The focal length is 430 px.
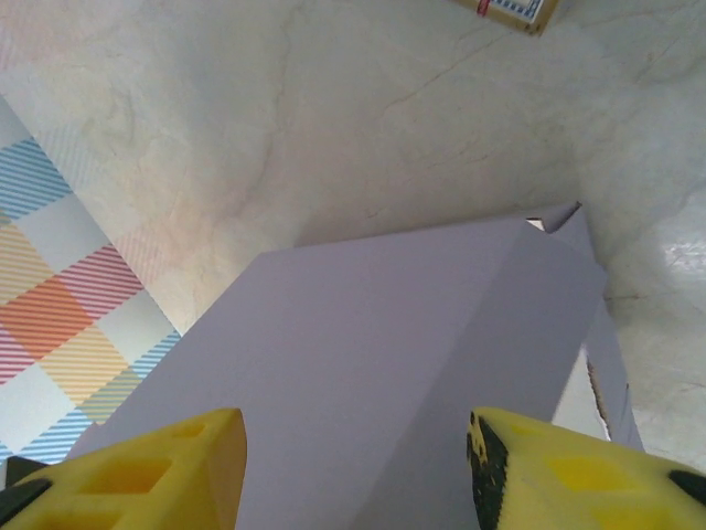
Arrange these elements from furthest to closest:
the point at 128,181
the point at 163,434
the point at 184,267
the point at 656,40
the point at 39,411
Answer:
the point at 39,411 > the point at 184,267 > the point at 128,181 > the point at 656,40 > the point at 163,434

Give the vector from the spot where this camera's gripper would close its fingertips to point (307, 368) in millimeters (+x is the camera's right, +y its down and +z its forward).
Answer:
(-17, 4, 74)

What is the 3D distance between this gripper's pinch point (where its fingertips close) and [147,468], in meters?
0.041

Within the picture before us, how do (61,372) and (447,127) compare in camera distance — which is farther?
(61,372)

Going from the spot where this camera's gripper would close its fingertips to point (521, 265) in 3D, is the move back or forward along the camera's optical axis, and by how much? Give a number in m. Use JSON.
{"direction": "forward", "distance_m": 0.055}

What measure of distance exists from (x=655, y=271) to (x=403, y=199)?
0.109 meters

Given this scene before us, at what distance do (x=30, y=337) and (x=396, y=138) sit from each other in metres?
0.628

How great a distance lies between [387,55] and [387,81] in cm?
1.0

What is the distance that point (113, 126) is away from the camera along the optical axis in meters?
0.380

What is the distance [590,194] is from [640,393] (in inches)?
3.97

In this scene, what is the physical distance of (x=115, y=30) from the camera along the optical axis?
0.290m

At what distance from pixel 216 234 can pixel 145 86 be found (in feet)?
0.412

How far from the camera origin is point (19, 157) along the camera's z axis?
23.23 inches

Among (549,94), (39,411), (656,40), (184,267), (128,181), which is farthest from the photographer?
(39,411)

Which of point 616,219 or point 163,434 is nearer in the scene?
point 163,434

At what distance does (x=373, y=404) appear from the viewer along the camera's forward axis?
133 millimetres

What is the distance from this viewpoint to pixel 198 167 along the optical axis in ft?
1.071

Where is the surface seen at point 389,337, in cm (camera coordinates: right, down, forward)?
(1.5, 2.5, 15.3)

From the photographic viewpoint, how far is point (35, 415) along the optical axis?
595 mm

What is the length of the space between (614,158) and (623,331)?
0.078 metres

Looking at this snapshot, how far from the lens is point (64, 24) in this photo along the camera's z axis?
1.080 feet

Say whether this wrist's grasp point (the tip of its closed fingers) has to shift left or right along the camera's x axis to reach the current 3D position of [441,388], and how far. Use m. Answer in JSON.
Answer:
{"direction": "right", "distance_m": 0.026}

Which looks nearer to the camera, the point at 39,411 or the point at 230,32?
the point at 230,32

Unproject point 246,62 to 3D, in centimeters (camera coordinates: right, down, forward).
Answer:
(-5.4, -10.8, 22.8)

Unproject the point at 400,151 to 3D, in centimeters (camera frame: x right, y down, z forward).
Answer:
(2.4, -5.3, 19.9)

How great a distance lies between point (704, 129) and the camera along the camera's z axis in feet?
0.412

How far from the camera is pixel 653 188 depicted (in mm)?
142
